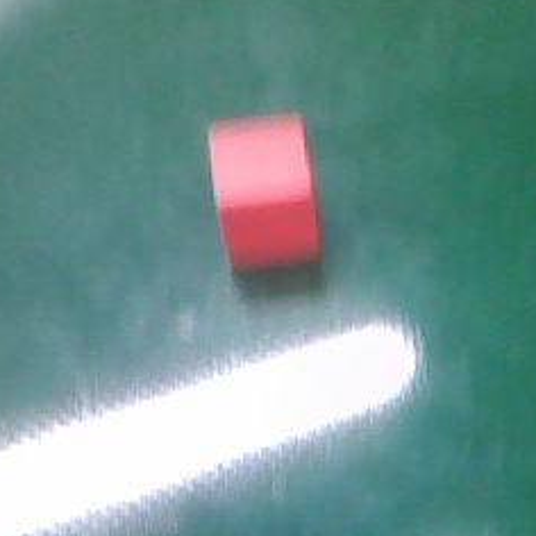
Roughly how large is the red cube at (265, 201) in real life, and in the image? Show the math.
Actual size: about 5.3 cm
Endpoints: (255, 119), (274, 263)
Size in pixels = sqrt((274 - 255)^2 + (263 - 119)^2) = 145 px
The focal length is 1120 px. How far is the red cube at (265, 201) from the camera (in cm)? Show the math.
Depth = focal length * actual size / size in pixels = 1120 * 5.3 / 145 = 40.9 cm
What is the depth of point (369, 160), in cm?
45.1
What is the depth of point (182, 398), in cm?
38.5
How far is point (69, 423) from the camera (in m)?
0.381
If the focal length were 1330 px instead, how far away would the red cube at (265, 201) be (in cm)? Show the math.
Depth = focal length * actual size / size in pixels = 1330 * 5.3 / 145 = 48.6 cm
